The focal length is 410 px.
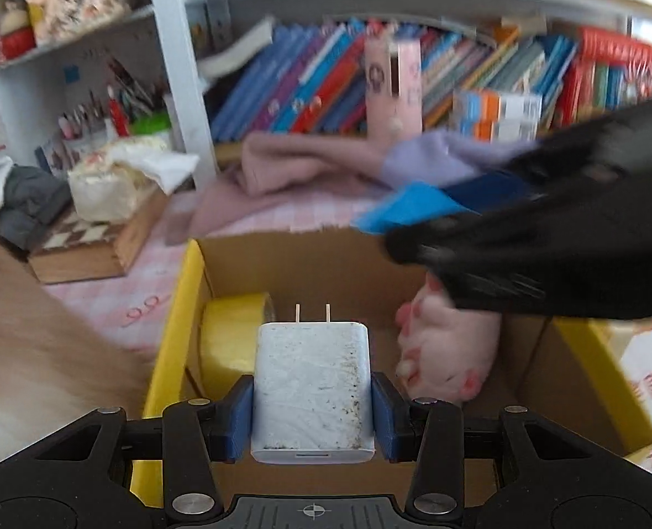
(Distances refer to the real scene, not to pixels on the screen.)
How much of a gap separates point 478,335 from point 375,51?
0.429 meters

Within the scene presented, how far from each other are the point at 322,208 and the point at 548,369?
0.376 meters

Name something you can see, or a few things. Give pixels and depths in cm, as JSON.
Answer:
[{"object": "pink plush", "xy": [447, 349], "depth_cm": 26.3}, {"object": "white charger", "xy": [312, 387], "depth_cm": 13.3}, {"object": "yellow box", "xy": [173, 344], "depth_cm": 21.6}]

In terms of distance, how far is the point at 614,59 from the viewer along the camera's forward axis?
22.24 inches

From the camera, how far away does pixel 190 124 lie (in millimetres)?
572

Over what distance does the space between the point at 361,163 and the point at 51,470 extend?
502mm

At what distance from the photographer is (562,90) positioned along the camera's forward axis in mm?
613

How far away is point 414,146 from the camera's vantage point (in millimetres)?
521

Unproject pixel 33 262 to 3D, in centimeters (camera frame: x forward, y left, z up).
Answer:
(44.2, 38.2, 0.7)

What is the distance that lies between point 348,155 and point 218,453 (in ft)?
1.554

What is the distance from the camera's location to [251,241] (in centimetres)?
29.8

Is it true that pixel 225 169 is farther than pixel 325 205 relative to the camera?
Yes

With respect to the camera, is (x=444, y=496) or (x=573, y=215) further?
(x=573, y=215)

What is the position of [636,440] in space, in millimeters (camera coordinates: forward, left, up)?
(140, -149, -81)

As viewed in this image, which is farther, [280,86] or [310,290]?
[280,86]

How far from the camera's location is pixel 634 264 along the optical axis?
66 mm

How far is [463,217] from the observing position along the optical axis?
5.25 inches

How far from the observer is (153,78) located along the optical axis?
73.3cm
